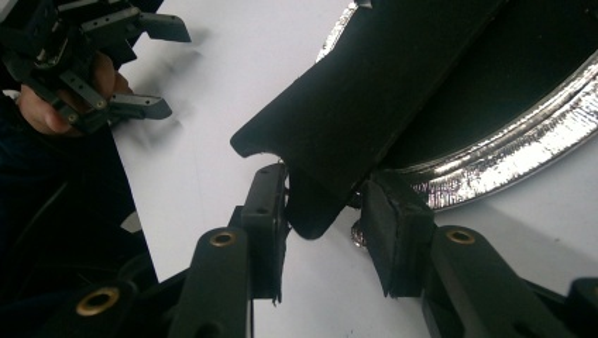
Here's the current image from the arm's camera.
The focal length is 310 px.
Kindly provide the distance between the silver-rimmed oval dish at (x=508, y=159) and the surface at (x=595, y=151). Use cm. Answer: ~2.1 cm
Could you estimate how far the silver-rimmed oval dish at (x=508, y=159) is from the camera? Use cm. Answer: ~9.7 cm
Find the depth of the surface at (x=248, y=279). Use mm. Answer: ~55 mm
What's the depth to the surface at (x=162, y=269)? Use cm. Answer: ~19.5 cm
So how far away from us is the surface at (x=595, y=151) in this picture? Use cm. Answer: ~8.8 cm
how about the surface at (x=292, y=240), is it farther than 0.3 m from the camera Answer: no
